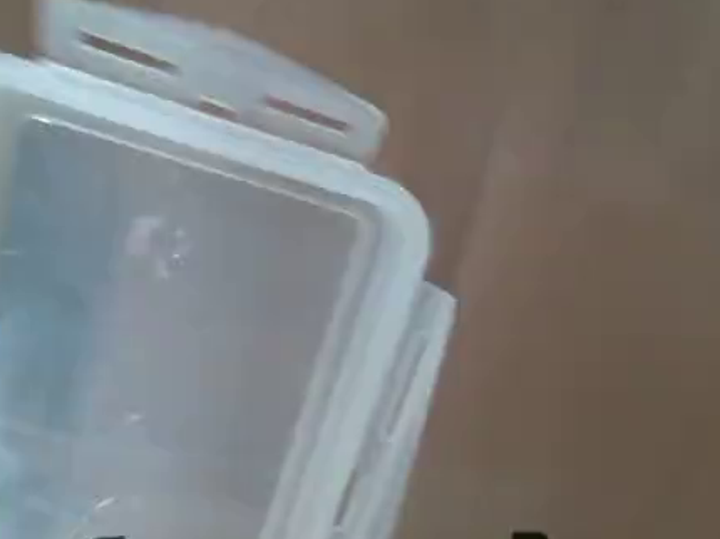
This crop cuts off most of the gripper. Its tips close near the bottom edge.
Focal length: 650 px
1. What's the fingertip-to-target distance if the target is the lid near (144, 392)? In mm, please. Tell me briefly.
My estimate: 185 mm.
